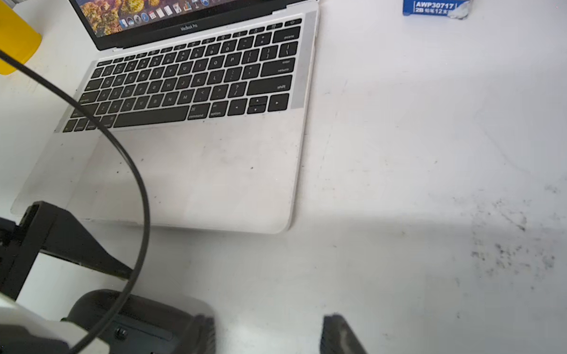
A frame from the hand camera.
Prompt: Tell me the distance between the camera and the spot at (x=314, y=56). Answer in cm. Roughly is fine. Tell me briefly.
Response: Close to 27 cm.

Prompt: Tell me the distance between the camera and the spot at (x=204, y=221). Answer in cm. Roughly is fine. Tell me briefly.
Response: Close to 23 cm.

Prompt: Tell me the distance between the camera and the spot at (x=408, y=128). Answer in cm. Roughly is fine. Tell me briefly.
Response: Close to 22 cm.

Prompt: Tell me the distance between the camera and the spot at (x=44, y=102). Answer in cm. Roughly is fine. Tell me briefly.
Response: Close to 40 cm.

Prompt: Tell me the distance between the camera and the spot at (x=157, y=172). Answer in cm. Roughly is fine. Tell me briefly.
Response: Close to 26 cm.

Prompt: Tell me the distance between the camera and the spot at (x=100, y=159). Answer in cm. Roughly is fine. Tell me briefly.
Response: Close to 30 cm.

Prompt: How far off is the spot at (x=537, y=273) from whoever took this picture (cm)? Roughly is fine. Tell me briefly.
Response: Roughly 16 cm.

